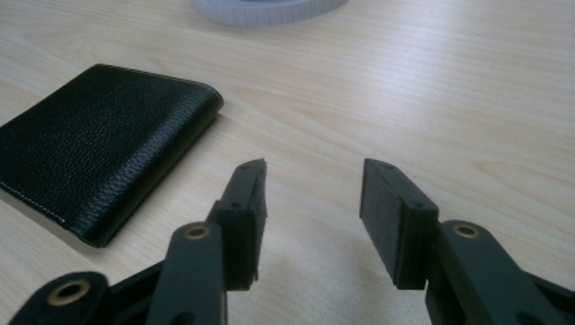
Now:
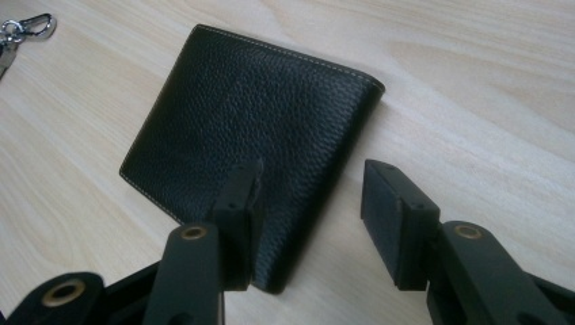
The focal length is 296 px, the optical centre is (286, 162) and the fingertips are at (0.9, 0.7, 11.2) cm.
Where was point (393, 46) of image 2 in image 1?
[238, 89]
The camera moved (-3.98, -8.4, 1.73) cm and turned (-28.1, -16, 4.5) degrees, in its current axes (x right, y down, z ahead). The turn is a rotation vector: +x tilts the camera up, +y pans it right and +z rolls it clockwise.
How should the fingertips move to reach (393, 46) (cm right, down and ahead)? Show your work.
In image 1: (238, 89)
Lens distortion: small
With the camera's turn undone = (238, 89) rotated by (28.1, 16, -4.5) degrees = (307, -100)
Shift in y = -100 - 46 = -146 px
Pixels from centre = -100 - 162 = -262 px
Depth = (focal length · move down - pixels from centre · move ahead) / shift = (296 · (-8.4) - (-262) · 1.73) / (-146) = (-2486.4 - (-453.26)) / (-146) = -2033.14 / (-146) = 13.9 cm
Right of the camera = (x - centre x) · depth / focal length = (393 - 286) · 13.9 / 296 = 5.0 cm
Down from the camera = (y - centre y) · depth / focal length = (46 - 162) · 13.9 / 296 = -5.4 cm
Offset = (right, down, depth) - fingertips = (5.0, -5.4, 13.9) - (0.9, 0.7, 11.2) = (4.1, -6.1, 2.7) cm
If I closed now, would that point be between the fingertips? no
